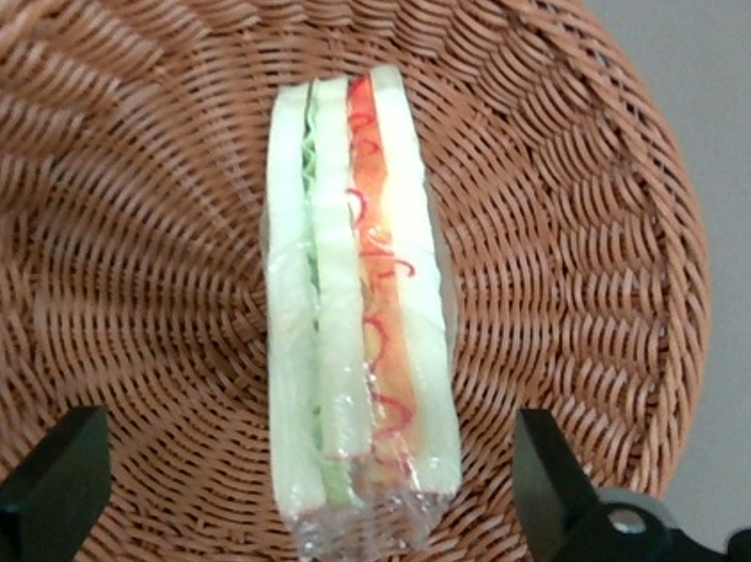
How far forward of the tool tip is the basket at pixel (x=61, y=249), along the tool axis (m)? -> 0.113 m.
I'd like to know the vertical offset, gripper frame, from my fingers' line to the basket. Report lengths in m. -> 0.013 m up.
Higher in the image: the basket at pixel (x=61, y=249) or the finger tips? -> The basket at pixel (x=61, y=249).
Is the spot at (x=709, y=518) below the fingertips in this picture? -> Yes.
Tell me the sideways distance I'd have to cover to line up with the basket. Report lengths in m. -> 0.109 m left.
